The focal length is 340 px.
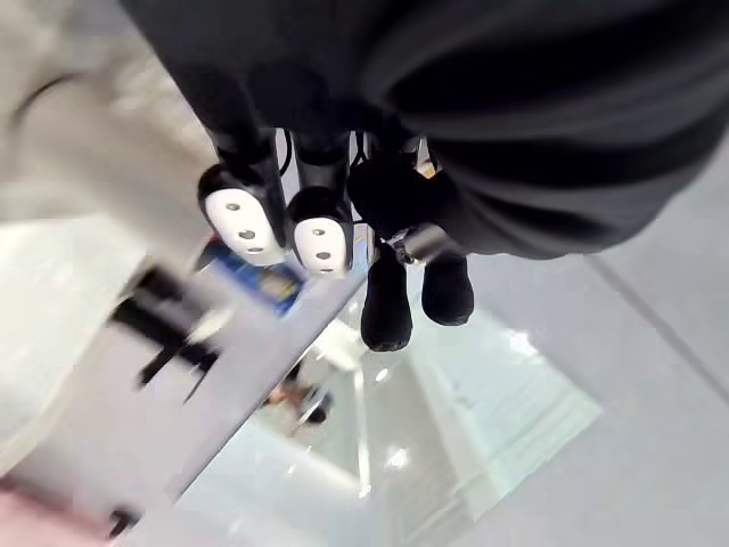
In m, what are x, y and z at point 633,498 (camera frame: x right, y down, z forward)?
(0.597, 0.489, 0.786)

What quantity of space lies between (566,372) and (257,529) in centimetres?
77.9

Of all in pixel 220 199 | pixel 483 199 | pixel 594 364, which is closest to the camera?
pixel 483 199

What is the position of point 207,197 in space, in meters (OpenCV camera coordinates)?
(-0.045, -0.024, 0.092)

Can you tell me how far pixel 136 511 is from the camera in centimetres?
72.9

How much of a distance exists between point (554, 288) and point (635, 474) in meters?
0.49

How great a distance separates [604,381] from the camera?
0.71 meters

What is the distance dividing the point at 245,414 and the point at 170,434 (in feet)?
0.50

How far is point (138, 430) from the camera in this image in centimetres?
67.9

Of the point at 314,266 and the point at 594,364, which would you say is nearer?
the point at 314,266

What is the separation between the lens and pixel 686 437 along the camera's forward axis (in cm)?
75.3

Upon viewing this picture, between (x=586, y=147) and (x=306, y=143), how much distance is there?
0.193ft

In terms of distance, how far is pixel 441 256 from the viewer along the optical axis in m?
0.09

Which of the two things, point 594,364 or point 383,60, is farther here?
point 594,364

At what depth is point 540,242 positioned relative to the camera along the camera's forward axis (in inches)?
2.64

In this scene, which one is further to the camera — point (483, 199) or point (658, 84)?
point (483, 199)

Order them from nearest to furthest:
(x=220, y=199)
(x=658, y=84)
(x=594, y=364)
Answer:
(x=658, y=84) < (x=220, y=199) < (x=594, y=364)

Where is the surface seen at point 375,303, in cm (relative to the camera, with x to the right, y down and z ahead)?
(0.0, 0.6, 11.6)

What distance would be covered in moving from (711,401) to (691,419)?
0.184ft

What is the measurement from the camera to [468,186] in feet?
0.20

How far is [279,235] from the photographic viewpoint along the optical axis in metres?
0.11

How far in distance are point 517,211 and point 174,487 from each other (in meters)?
0.92

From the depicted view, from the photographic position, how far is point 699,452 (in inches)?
30.15
